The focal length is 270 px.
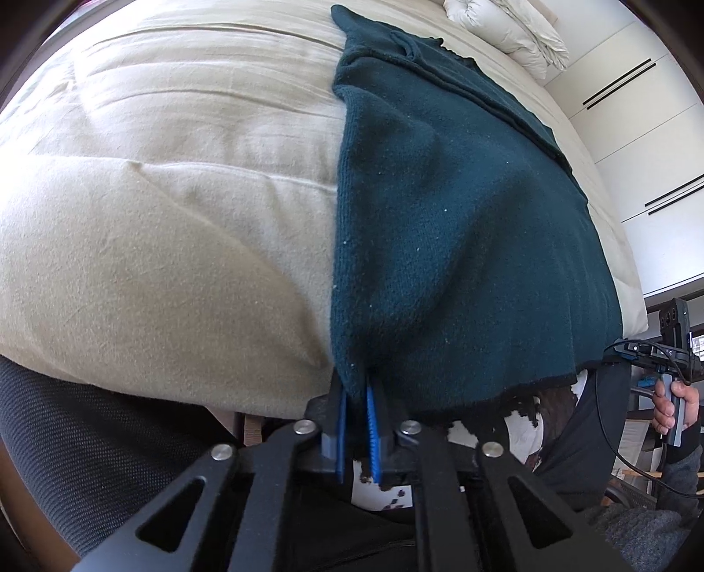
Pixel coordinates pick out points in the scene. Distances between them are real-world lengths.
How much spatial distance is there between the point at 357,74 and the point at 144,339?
23.0 cm

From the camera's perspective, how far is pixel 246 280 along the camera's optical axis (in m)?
0.100

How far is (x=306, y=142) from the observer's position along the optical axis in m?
0.127

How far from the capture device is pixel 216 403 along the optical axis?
9.3 cm

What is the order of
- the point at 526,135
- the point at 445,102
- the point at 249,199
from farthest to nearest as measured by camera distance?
the point at 526,135
the point at 445,102
the point at 249,199

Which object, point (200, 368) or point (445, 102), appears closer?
point (200, 368)

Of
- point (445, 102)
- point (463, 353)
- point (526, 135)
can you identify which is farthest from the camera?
point (526, 135)

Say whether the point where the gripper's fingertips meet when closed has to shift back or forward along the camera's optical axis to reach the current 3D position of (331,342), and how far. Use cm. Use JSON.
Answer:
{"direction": "back", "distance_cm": 2.6}

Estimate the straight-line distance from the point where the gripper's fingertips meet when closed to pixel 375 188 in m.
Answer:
0.097

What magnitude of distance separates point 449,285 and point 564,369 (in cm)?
15.6

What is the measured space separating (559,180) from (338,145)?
365mm

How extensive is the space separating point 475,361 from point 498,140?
24.3 cm

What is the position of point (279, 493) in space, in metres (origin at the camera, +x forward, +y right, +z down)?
(0.050, -0.017, 0.044)

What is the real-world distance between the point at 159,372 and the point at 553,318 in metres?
0.255

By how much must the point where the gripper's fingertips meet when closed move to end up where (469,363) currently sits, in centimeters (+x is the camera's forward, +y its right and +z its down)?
(0.6, 6.4, -0.2)

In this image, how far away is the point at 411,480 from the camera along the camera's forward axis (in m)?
0.063

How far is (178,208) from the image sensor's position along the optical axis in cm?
9.2

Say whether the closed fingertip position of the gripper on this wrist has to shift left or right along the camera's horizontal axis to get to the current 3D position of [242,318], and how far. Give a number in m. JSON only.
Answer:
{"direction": "left", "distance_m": 0.043}

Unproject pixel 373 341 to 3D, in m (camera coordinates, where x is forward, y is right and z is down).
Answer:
(0.110, 0.008, 0.016)

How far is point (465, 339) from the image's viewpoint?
0.136m

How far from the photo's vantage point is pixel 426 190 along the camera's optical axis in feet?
0.485

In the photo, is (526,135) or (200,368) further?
(526,135)

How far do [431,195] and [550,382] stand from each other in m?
0.175

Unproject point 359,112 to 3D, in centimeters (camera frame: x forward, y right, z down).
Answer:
(13.8, 0.3, -11.9)

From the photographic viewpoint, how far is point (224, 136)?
111 mm

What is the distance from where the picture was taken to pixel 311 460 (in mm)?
66

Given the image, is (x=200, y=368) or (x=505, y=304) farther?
(x=505, y=304)
